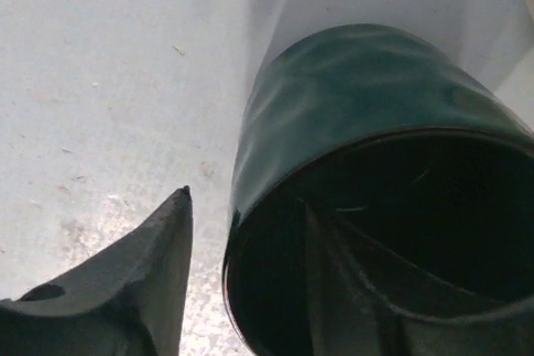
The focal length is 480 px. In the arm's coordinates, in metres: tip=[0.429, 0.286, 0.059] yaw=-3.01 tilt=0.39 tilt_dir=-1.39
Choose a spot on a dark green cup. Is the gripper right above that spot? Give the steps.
Dark green cup: pixel (382, 138)
Spot straight below the gripper: (246, 197)
Offset right in the picture ≈ 0.028 m
Offset up in the picture ≈ 0.043 m
Picture right, in the arm's axes = (cos(yaw), sin(yaw)) = (cos(-3.01), sin(-3.01)) = (-0.991, -0.131)
Picture up, in the arm's axes = (-sin(yaw), cos(yaw)) = (0.131, -0.991)
Move = offset right × picture right + offset up × picture up = 0.028 × (-0.991, -0.131) + 0.043 × (0.131, -0.991) = (-0.022, -0.046) m
Goal = tip + move = (0.429, 0.286) + (-0.022, -0.046) = (0.407, 0.240) m
Length of the move = √((-0.022)² + (-0.046)²) = 0.051 m
Lined up (within 0.02 m)? 0.051 ≥ 0.02, so no
